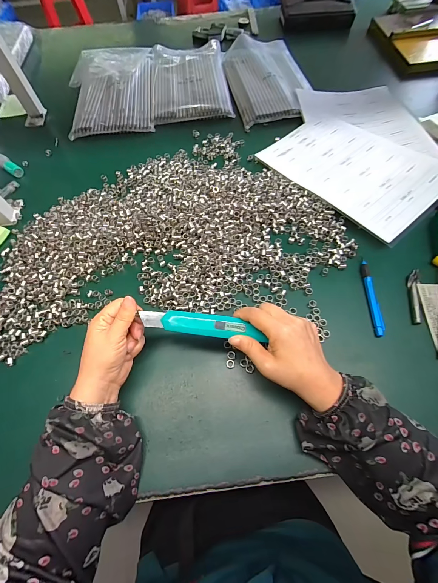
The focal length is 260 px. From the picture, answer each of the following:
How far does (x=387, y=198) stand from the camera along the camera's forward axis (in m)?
0.449

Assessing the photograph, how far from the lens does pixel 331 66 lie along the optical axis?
1.010 meters

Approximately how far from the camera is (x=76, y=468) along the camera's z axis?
0.856ft

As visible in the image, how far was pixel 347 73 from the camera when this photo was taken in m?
0.966

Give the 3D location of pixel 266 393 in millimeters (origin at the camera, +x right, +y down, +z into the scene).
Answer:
(61, 130, 337)

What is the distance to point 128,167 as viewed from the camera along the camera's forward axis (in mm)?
537

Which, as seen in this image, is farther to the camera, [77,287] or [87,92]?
[87,92]

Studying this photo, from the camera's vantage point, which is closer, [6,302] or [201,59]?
[6,302]

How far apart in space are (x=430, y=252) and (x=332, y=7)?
33.36 inches

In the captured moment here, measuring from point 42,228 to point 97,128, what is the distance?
0.292 meters

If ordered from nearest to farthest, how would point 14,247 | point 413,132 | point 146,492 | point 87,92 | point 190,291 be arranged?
1. point 146,492
2. point 190,291
3. point 14,247
4. point 413,132
5. point 87,92

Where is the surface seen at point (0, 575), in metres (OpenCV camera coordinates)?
(-0.183, 0.239, 0.221)

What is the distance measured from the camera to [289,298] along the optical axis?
1.282 feet

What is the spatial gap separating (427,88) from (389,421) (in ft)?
2.923

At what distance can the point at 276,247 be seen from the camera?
0.427 metres

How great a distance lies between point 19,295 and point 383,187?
624 mm

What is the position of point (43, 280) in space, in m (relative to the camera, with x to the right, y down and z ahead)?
(-0.274, -0.017, 0.411)

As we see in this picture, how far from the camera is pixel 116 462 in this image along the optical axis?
28.2 centimetres

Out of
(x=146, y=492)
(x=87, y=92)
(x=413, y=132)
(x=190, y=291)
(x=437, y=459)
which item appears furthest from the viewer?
(x=87, y=92)

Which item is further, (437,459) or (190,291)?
(190,291)

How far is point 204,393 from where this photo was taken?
1.113ft

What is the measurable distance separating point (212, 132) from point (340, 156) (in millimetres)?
272

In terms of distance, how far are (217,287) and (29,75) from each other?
92.0cm
